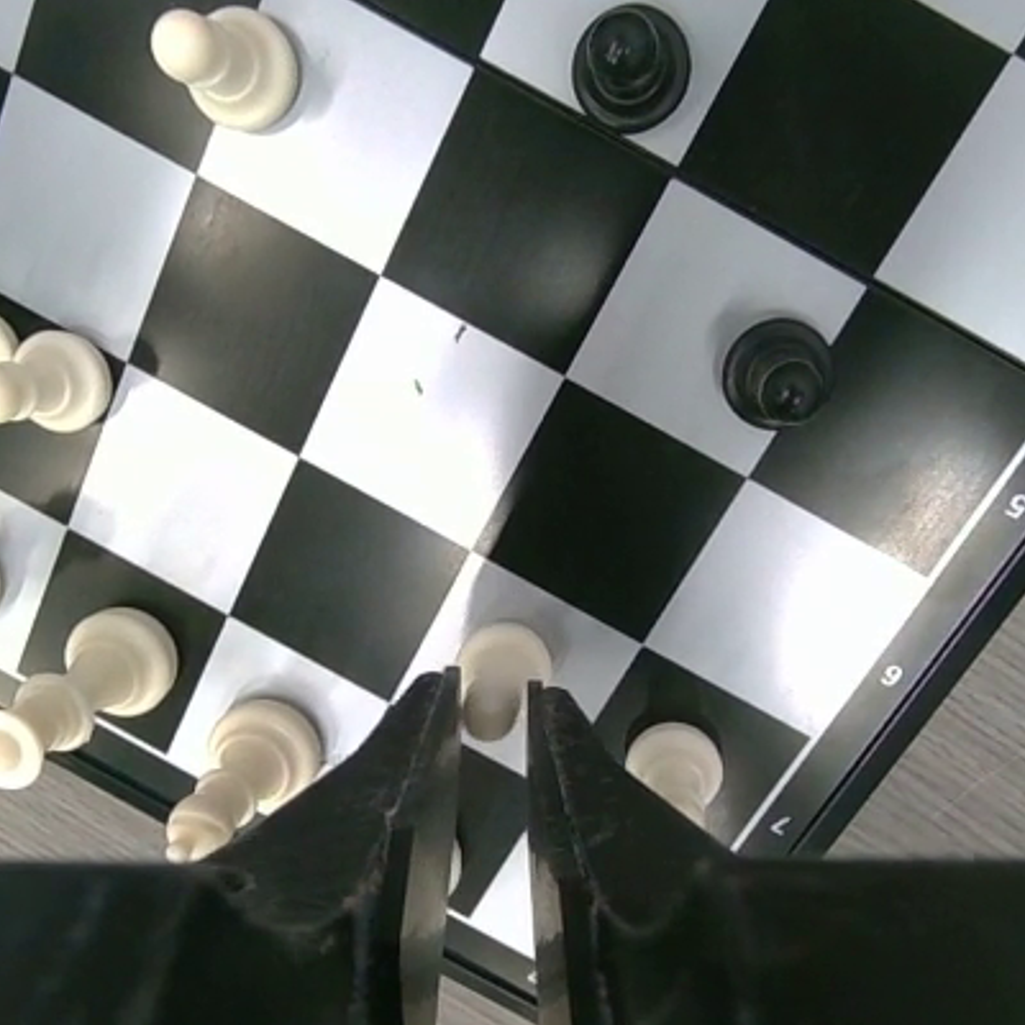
Edge to edge, the black pawn @ 631,67 spans 15 mm.
